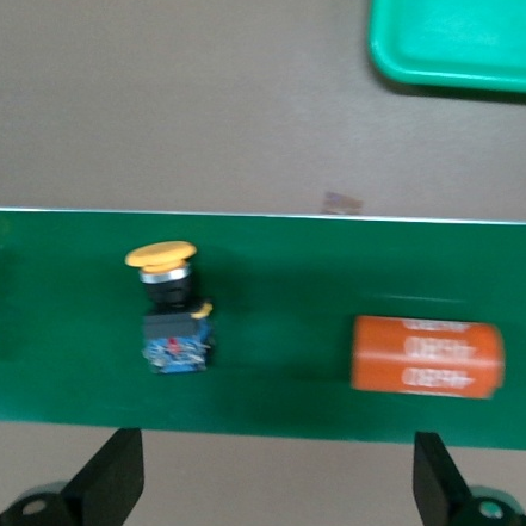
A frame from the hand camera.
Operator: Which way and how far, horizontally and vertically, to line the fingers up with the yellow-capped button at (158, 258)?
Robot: 8.0 cm left, then 5.7 cm up
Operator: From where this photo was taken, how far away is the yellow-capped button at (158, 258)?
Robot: approx. 27.3 cm
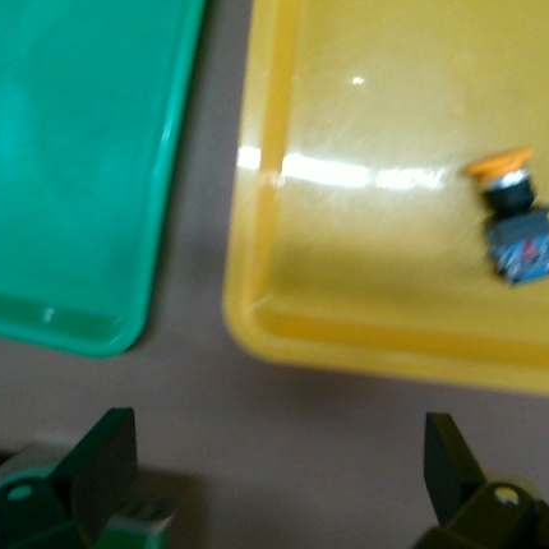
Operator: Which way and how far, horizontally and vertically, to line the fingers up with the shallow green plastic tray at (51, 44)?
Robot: 16.2 cm left, then 17.2 cm up
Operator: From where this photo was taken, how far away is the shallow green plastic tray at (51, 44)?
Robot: approx. 32.2 cm
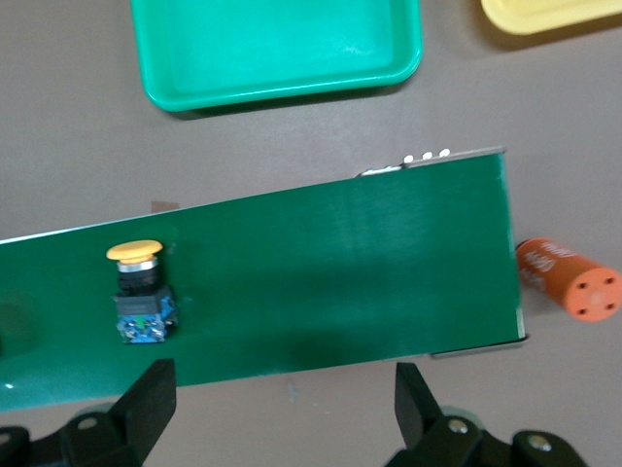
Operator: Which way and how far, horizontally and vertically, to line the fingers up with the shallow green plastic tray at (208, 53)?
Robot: 8.7 cm left, then 20.9 cm up
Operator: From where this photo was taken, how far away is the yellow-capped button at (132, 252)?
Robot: approx. 28.6 cm
